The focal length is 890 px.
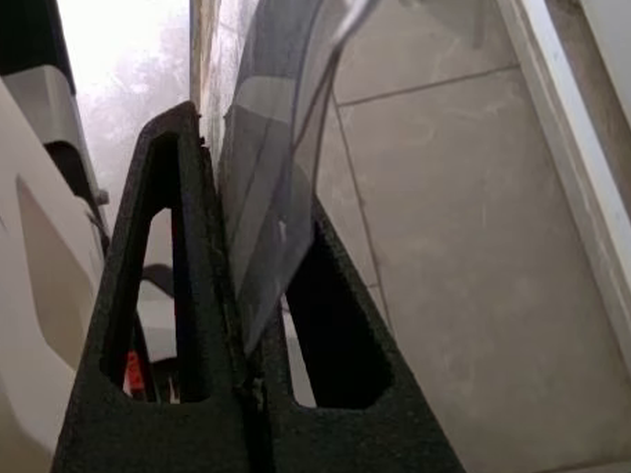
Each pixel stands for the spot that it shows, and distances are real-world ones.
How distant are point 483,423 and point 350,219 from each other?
34.5 cm

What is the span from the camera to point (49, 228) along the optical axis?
36.3 centimetres

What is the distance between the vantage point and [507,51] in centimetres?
148.6

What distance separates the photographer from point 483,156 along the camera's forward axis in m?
1.441

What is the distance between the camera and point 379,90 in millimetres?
1489

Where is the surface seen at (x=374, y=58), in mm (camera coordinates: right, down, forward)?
(90, -294, 1506)

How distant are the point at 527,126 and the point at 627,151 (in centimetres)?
23.6

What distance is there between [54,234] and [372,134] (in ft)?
3.685

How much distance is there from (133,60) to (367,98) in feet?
1.348

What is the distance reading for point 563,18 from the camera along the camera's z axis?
1.302m

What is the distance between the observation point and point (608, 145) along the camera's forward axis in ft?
4.082

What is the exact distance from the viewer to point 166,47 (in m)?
1.544

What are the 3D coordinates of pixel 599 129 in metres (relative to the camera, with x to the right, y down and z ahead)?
(0.357, -0.143, 1.251)

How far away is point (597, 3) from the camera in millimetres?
1224

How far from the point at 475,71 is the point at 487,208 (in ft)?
0.748

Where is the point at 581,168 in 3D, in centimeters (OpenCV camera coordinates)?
(36.0, -10.0, 134.9)

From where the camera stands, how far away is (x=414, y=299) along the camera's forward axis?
1384 mm
